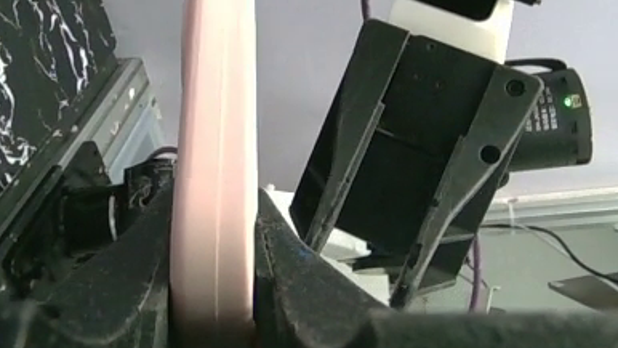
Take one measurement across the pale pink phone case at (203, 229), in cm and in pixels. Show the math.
Actual span ≈ 1.2 cm
Opposite edges: (171, 229), (251, 231)
Span in pixels = √((251 - 171)² + (231 - 229)²) = 80 px
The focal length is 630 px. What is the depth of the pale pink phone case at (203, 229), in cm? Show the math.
Depth = focal length · actual span / span in pixels = 630 · 1.2 / 80 = 9.4 cm
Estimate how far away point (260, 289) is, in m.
0.088
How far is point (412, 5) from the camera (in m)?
0.303
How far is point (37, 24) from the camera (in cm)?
60.7
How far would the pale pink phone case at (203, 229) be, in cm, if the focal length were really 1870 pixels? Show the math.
Depth = focal length · actual span / span in pixels = 1870 · 1.2 / 80 = 28.1 cm
